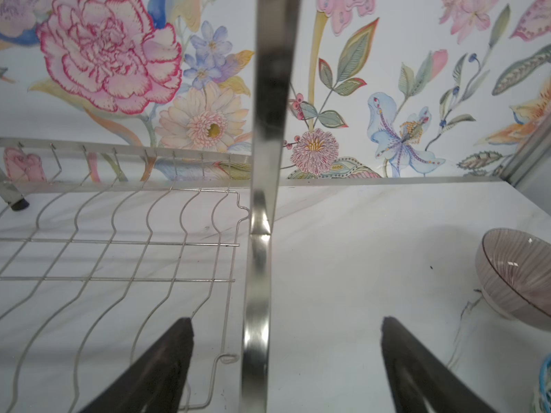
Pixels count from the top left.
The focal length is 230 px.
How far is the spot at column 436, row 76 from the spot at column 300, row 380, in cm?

They're about 45.2 centimeters apart.

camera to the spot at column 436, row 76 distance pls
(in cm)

About 36.5 centimeters from the camera.

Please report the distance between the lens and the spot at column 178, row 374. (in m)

About 0.087 meters.

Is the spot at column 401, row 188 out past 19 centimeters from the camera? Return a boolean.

true

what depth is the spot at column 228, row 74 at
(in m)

0.327 meters.

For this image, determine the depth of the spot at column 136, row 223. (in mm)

The camera is 318 millimeters from the spot at column 136, row 223.

